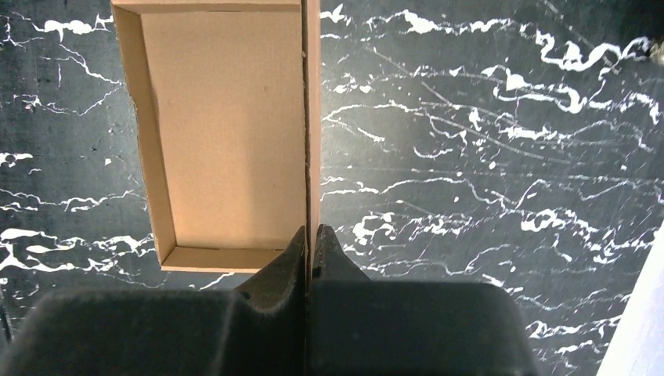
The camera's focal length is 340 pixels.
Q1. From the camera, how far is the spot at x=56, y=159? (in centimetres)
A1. I'd estimate 26 centimetres.

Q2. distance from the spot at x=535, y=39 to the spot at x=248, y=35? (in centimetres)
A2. I'd say 25 centimetres.

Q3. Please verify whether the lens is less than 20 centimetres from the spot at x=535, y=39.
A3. Nope.

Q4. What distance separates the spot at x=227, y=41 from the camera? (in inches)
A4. That's 10 inches.

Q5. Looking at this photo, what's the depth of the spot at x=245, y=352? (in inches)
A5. It's about 2 inches away.

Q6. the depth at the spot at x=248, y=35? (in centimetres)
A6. 25 centimetres, roughly.

